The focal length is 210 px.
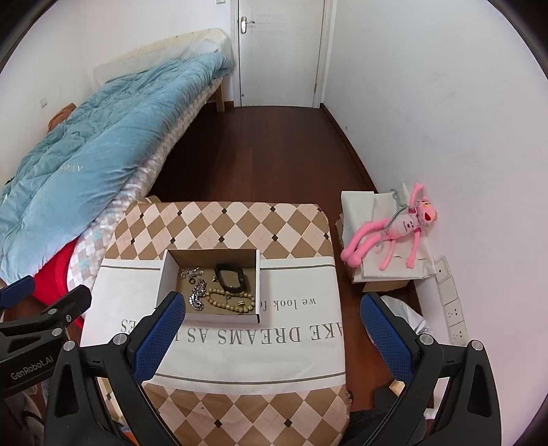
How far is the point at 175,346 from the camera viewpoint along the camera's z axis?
0.327m

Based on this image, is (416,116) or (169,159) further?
(169,159)

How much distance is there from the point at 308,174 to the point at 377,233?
69.5 cm

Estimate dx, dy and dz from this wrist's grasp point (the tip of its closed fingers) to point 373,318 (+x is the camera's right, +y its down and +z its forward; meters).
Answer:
(0.049, 0.006, -0.038)

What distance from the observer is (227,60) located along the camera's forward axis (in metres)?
1.301

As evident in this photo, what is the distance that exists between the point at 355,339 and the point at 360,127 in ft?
4.224

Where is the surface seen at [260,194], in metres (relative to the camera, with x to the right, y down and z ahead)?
(-0.066, -0.226, 1.206)

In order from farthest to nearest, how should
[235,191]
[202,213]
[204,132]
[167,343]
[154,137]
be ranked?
[204,132] → [235,191] → [154,137] → [202,213] → [167,343]

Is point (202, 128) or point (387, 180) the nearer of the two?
point (387, 180)

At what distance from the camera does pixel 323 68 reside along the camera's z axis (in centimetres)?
160.8

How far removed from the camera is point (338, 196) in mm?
1218

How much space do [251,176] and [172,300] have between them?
1259 millimetres

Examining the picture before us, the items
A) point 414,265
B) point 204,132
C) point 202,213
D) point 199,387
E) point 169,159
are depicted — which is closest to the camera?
point 199,387

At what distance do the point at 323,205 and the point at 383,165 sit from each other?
16.78 inches

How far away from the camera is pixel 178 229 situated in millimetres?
484

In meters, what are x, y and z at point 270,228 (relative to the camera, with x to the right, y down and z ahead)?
(-0.003, -0.012, 0.491)

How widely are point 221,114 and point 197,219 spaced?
184.0cm

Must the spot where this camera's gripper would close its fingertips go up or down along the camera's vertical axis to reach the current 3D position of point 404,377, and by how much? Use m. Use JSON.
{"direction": "down", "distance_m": 0.021}

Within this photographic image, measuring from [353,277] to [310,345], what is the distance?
1.447 feet

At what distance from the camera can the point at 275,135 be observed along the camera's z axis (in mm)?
1608

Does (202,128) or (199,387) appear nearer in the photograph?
(199,387)

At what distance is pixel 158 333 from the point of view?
2.97 inches

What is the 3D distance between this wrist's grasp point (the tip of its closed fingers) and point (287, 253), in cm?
32.8

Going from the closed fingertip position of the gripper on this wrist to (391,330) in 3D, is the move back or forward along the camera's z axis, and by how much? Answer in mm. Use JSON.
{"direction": "back", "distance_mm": 56}

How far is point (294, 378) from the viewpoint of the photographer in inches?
12.05

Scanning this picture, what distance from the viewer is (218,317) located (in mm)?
319

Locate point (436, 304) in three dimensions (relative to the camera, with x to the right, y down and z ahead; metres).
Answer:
(0.652, 0.278, 0.612)
